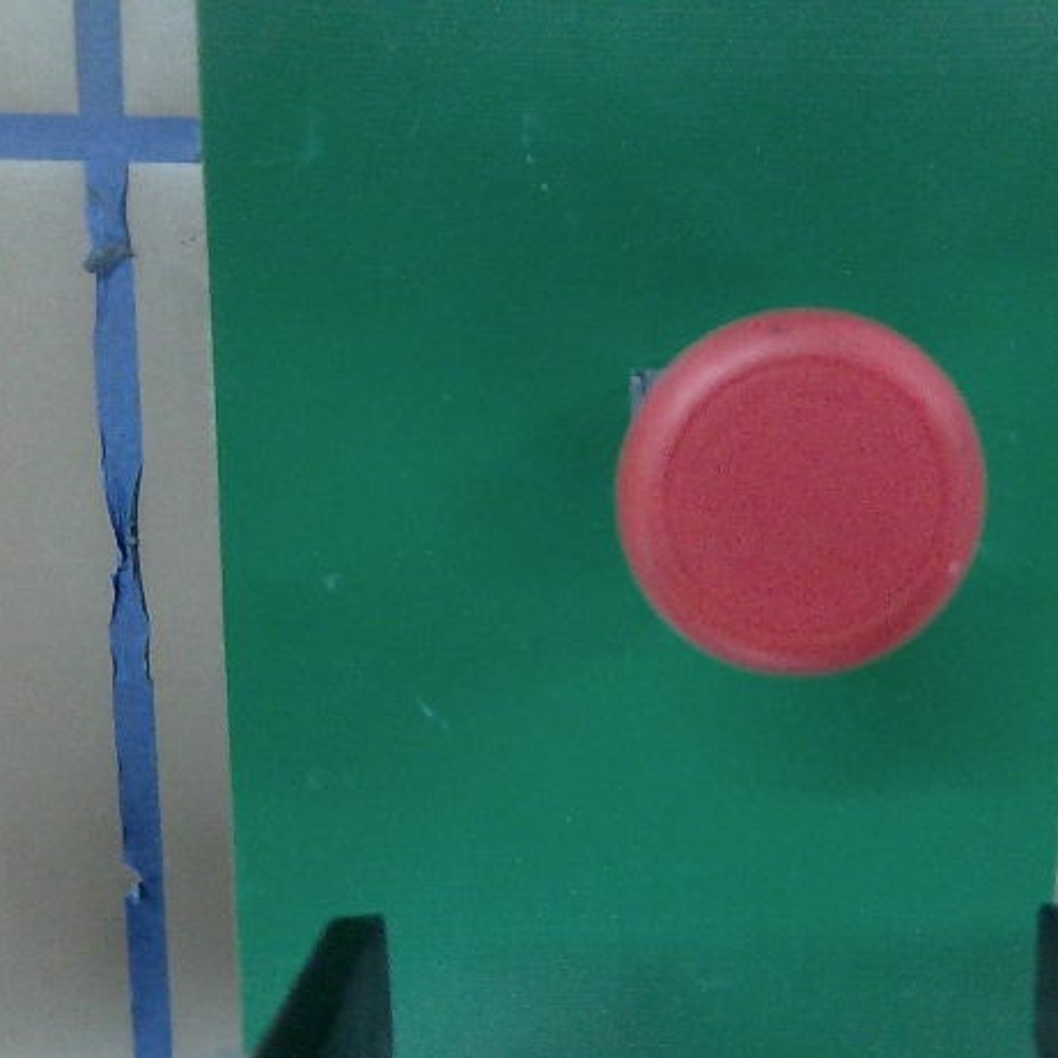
Ignore everything else; how wide is the red button (cm)? A rough figure will do. Write numbers in words. five centimetres
Depth to the red button, please. [cm] A rough figure will do. Write numbers in words. fifteen centimetres
